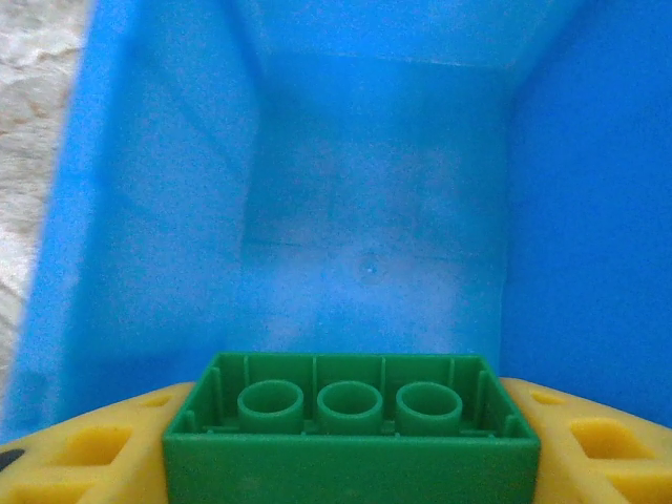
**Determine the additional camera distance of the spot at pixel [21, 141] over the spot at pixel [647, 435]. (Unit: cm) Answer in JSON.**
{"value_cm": 14.7}

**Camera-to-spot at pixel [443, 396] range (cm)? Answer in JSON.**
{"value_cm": 8.0}

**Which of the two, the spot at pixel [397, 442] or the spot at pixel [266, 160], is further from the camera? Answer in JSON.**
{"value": "spot at pixel [266, 160]"}

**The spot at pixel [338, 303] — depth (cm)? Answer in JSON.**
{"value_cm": 19.3}

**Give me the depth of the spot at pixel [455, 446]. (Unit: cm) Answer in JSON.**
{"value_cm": 6.3}

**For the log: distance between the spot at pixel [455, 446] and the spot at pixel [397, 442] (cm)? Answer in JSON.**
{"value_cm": 0.9}

